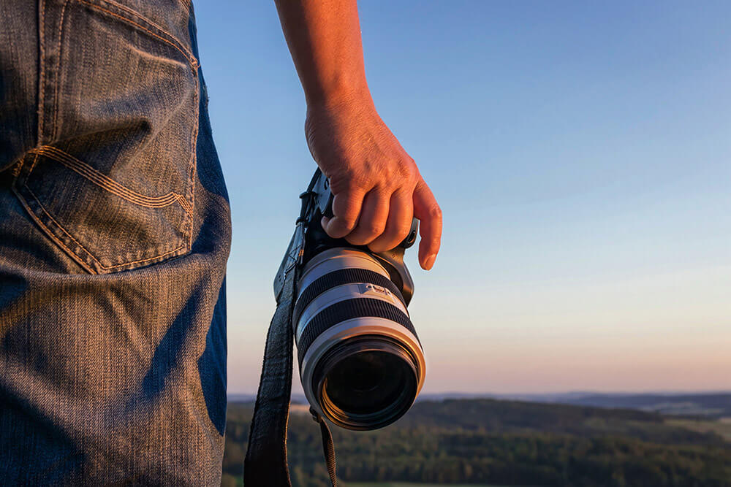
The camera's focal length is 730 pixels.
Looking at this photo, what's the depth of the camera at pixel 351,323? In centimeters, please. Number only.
52.3

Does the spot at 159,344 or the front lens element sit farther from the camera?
front lens element

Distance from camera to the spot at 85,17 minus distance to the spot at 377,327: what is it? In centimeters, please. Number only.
-9.0

